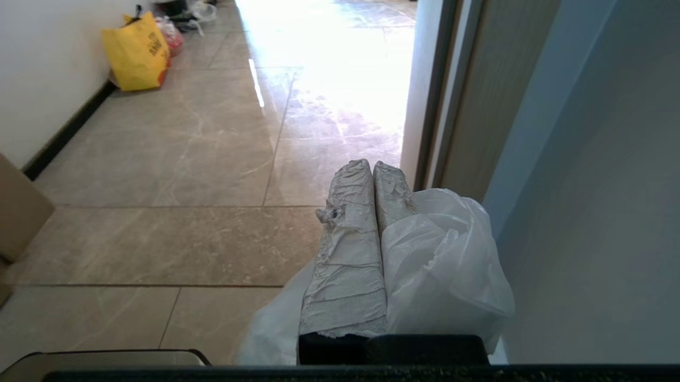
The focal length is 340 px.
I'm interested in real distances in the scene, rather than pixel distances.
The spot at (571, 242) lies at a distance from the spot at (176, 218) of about 93.6cm.
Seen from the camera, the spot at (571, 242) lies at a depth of 43.9cm.
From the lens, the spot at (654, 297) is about 32.0cm away.
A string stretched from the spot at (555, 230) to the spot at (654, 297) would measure 16.3cm.
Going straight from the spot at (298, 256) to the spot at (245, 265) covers 13.4cm.
